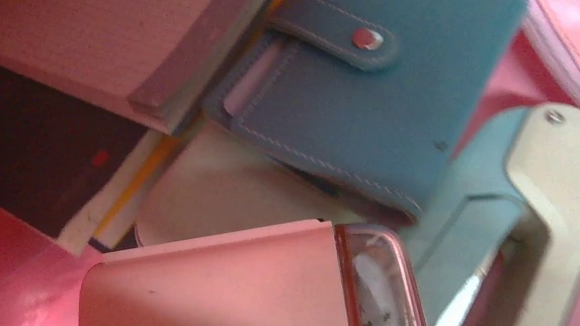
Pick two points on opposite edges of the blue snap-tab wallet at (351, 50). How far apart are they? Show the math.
Real size ≈ 7.8 cm
Opposite edges: (276, 11), (471, 113)
Size in pixels = √((471 - 276)² + (113 - 11)²) = 220 px
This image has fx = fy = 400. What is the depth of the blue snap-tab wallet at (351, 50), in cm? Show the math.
Distance = focal length · real size / size in pixels = 400 · 7.8 / 220 = 14.2 cm
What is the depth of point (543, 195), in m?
0.142
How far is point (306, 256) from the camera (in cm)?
6.8
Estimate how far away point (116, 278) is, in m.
0.069
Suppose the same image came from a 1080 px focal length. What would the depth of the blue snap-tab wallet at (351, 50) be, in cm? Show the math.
Distance = focal length · real size / size in pixels = 1080 · 7.8 / 220 = 38.3 cm
